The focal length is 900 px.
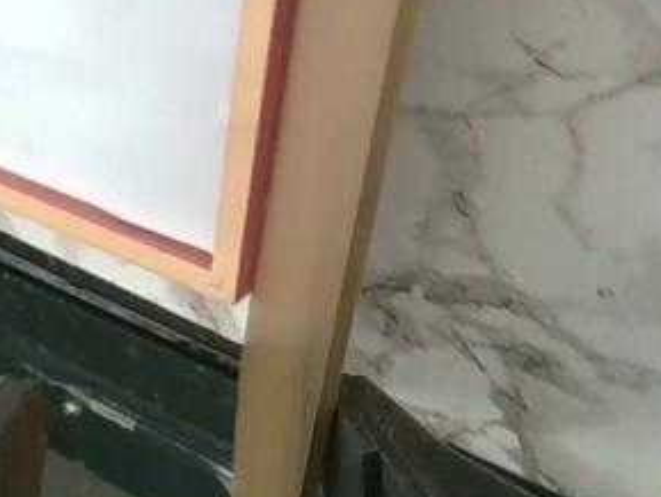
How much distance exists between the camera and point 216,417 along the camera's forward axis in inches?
20.58

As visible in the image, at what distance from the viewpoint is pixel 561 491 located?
43.6 cm

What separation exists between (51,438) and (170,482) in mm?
98

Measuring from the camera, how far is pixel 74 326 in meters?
0.546

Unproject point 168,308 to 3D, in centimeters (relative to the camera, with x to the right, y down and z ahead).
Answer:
(-9.2, 3.4, 50.3)

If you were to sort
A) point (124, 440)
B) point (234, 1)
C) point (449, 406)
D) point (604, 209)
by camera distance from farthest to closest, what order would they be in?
1. point (124, 440)
2. point (449, 406)
3. point (234, 1)
4. point (604, 209)

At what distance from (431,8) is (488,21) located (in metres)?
0.024

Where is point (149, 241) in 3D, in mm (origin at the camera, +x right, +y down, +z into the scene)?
(-99, -4, 483)

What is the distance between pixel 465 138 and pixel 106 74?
0.191 meters

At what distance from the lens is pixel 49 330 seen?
557 mm

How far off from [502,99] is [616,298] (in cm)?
9.6

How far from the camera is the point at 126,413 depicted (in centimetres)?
55.2

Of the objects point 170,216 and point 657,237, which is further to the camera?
point 170,216

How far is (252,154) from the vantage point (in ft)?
1.388

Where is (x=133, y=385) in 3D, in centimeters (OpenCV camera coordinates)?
(-12.1, 8.5, 54.2)

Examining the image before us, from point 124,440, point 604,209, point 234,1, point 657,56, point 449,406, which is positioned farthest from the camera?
point 124,440

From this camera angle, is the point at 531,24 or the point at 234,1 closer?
the point at 531,24

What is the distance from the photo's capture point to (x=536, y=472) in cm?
43.9

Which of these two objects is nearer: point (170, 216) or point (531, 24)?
point (531, 24)

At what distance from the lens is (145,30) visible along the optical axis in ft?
1.440

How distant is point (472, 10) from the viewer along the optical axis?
1.210 feet

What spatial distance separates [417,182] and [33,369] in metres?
0.308

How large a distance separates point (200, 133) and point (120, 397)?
193mm
